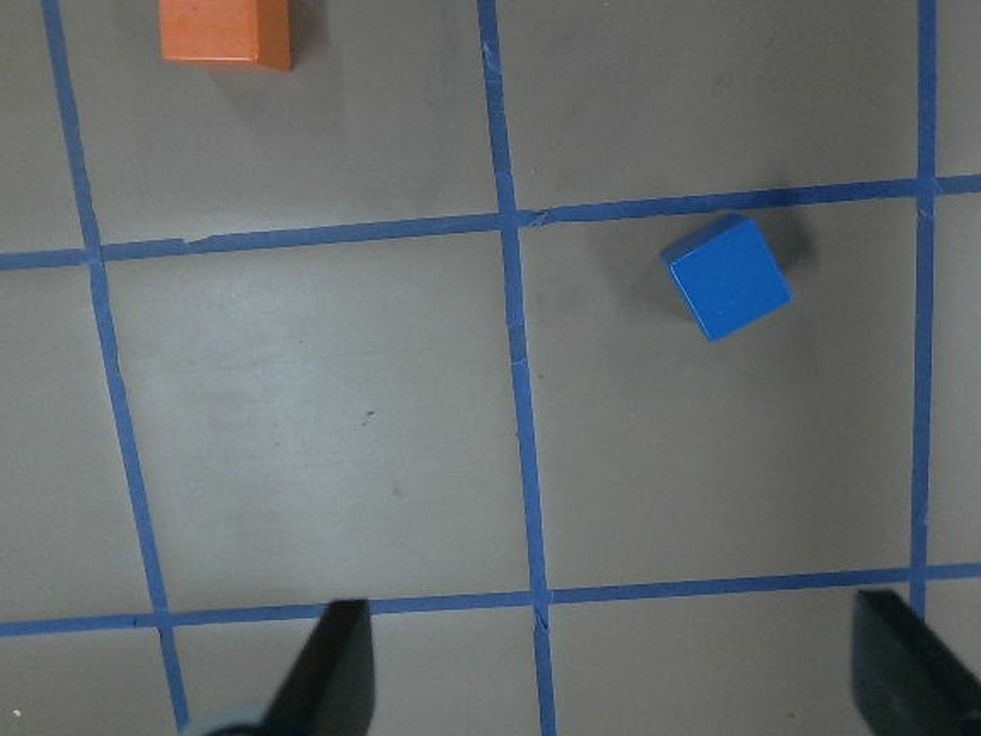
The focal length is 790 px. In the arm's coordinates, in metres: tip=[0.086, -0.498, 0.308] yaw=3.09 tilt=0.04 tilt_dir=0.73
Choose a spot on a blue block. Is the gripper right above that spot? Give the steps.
Blue block: at (724, 271)
Going straight down, the gripper lands at: (583, 352)
Gap right in the image ≈ 0.073 m
Gap up in the image ≈ 0.051 m
Image right, in the arm's axes = (cos(yaw), sin(yaw)) = (cos(3.09), sin(3.09)) = (-0.999, 0.052)
Image up, in the arm's axes = (-sin(yaw), cos(yaw)) = (-0.052, -0.999)
Move = gap right · image right + gap up · image up = 0.073 · (-0.999, 0.052) + 0.051 · (-0.052, -0.999) = (-0.076, -0.047) m
Goal = tip + move = (0.086, -0.498) + (-0.076, -0.047) = (0.010, -0.545) m
Length of the move = √((-0.076)² + (-0.047)²) = 0.089 m
Lined up (within 0.02 m)? 0.089 ≥ 0.02, so no
